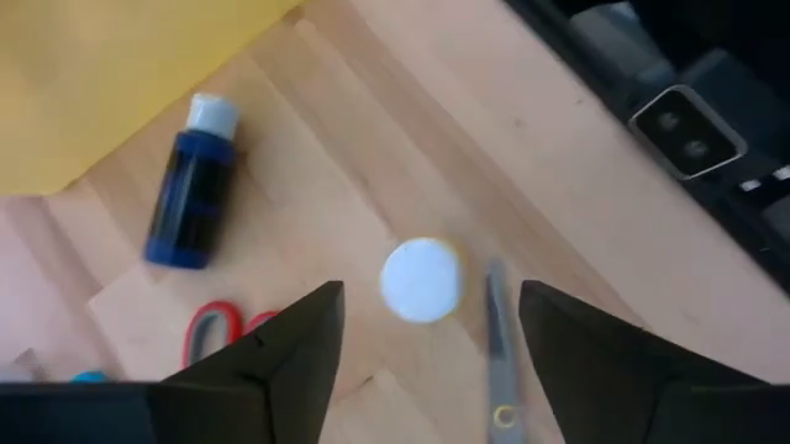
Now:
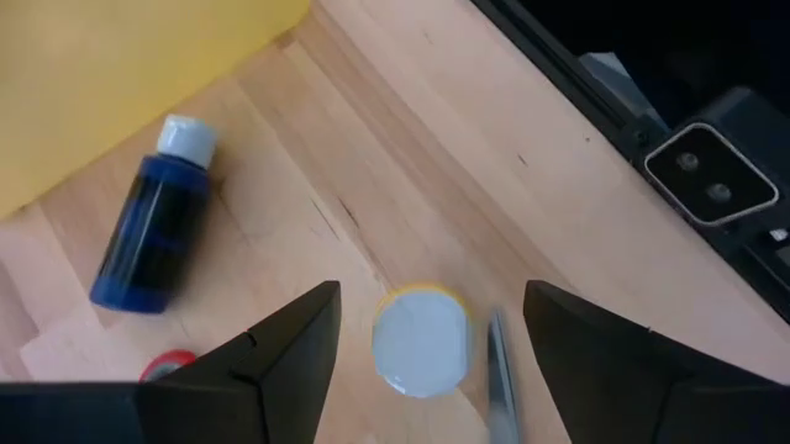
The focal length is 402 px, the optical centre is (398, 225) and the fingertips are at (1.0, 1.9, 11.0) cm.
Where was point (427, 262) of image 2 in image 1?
[432, 218]
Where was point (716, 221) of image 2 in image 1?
[695, 174]
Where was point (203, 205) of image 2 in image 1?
[230, 175]
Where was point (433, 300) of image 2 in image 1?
[433, 248]
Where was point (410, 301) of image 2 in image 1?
[412, 250]
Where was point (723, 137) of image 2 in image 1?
[698, 98]
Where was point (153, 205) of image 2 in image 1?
[189, 177]
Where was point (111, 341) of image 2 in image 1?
[162, 293]
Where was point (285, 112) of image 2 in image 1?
[299, 86]
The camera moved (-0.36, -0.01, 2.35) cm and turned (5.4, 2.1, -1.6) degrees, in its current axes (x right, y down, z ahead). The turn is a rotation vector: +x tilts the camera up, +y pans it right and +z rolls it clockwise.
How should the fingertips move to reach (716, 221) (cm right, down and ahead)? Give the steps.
In image 1: (695, 174)
Lens distortion: small
Without the rotation = (695, 174) rotated by (-5.4, -2.1, 1.6) degrees = (672, 221)
Shift in x = 672 − 716 = -44 px
Pixels from centre = 672 − 398 = 274 px
Depth = (focal length × move right − pixels from centre × move ahead) / shift = (402 × (-0.36) − 274 × 2.35) / (-44) = (-144.72 − 643.9) / (-44) = -788.62 / (-44) = 17.9 cm
Right of the camera ≈ 14.4 cm
Down from the camera ≈ -0.2 cm
Offset = (right, down, depth) − fingertips = (14.4, -0.2, 17.9) − (1.0, 1.9, 11.0) = (13.4, -2.1, 6.9) cm
Between the fingers? no
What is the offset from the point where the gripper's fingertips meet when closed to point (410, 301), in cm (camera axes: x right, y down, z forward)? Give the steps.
In image 1: (412, 250)
Lens distortion: small
Without the rotation = (412, 250) rotated by (-5.4, -2.1, 1.6) degrees = (396, 289)
Shift in x = 396 − 410 = -14 px
Pixels from centre = 396 − 398 = -2 px
Depth = (focal length × move right − pixels from centre × move ahead) / shift = (402 × (-0.36) − (-2) × 2.35) / (-14) = (-144.72 − (-4.7)) / (-14) = -140.02 / (-14) = 10.0 cm
Right of the camera = (x − centre x) × depth / focal length = (410 − 398) × 10.0 / 402 = 0.3 cm
Down from the camera = (y − centre y) × depth / focal length = (301 − 225) × 10.0 / 402 = 1.9 cm
Offset = (right, down, depth) − fingertips = (0.3, 1.9, 10.0) − (1.0, 1.9, 11.0) = (-0.7, 0.0, -1.0) cm
Between the fingers? yes
